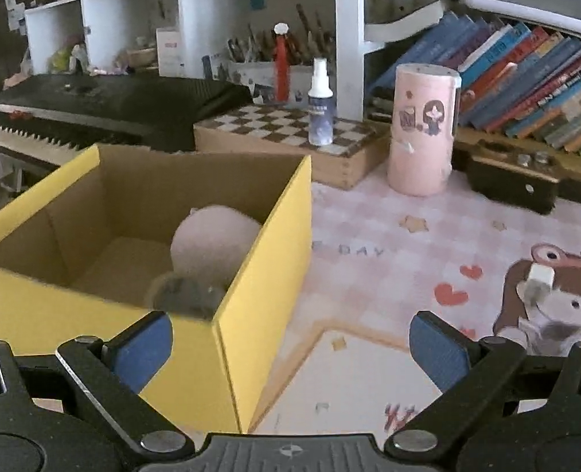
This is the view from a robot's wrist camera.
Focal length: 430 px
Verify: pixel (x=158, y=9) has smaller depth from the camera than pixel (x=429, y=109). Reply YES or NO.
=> NO
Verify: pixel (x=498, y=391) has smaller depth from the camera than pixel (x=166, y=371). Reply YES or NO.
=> YES
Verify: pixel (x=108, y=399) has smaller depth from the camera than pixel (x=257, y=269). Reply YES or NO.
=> YES
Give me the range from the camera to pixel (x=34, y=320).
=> 25.9 centimetres
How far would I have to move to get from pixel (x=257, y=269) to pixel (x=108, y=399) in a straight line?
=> 19.5 centimetres
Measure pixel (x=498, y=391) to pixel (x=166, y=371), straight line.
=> 21.3 centimetres
